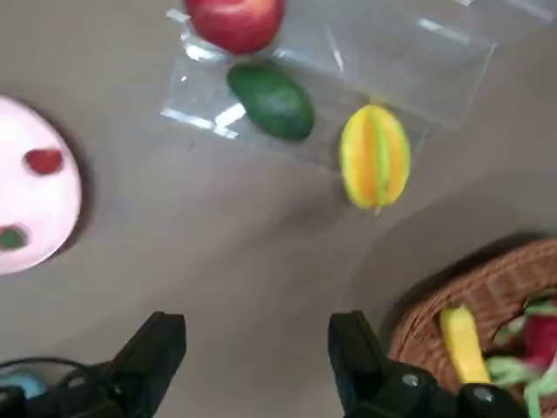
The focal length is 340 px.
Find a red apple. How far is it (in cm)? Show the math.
Position in the image: (234, 21)
Edges: (192, 27), (279, 27)
Size in pixels = 279 - 192 = 87 px
True size ≈ 6.3 cm
Distance = focal length * true size / size in pixels = 340 * 6.3 / 87 = 24.6 cm
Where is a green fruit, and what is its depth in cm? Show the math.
Position in the image: (271, 101)
Edges: (235, 63), (308, 136)
Size in pixels = sqrt((308 - 235)^2 + (136 - 63)^2) = 103 px
True size ≈ 10.0 cm
Distance = focal length * true size / size in pixels = 340 * 10.0 / 103 = 33.0 cm
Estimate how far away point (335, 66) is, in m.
0.387
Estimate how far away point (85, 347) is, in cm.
44.4
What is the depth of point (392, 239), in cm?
44.1
